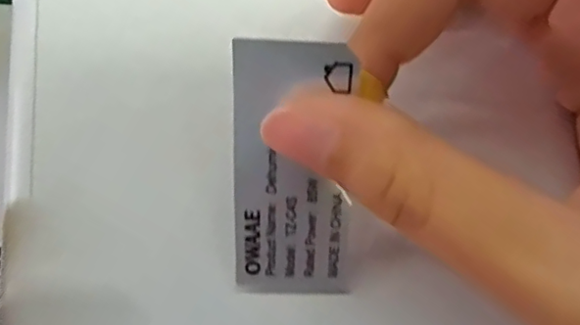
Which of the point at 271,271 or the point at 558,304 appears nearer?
the point at 558,304

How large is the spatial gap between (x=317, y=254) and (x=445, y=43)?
0.186ft

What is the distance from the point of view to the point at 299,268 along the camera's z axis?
12.3 cm

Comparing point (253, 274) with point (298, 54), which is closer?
point (298, 54)

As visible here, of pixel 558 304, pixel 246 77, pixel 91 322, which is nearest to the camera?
pixel 558 304

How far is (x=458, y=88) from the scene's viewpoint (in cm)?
13.2

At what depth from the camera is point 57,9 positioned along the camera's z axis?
13.7 centimetres

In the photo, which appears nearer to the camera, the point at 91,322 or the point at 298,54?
the point at 298,54

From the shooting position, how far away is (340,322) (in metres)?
0.130

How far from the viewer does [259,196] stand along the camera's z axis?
0.378ft

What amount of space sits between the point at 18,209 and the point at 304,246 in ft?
0.221

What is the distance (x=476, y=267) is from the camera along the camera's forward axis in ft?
0.297

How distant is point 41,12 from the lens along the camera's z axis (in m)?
0.137

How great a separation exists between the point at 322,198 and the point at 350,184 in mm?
19

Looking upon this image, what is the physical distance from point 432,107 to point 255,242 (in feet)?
0.167

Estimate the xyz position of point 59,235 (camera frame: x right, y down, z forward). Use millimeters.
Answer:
(-53, 17, 131)

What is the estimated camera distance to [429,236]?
0.304 ft

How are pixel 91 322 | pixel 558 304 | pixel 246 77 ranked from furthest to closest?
pixel 91 322, pixel 246 77, pixel 558 304

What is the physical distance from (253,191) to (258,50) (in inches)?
1.11

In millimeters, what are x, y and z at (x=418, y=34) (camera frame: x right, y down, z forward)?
(24, -24, 108)

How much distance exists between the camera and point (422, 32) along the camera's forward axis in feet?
0.355

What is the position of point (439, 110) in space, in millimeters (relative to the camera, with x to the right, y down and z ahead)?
(34, -12, 131)
